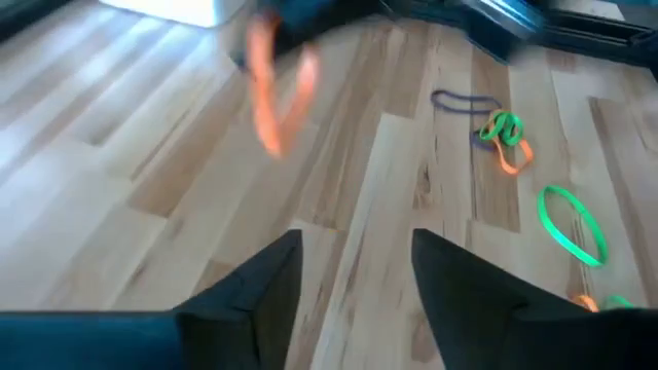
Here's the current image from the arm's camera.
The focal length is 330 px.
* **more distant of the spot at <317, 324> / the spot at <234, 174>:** spot at <234, 174>
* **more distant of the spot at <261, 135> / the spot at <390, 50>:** spot at <390, 50>
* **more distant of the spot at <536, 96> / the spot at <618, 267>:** spot at <536, 96>
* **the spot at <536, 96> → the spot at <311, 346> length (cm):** 35.5
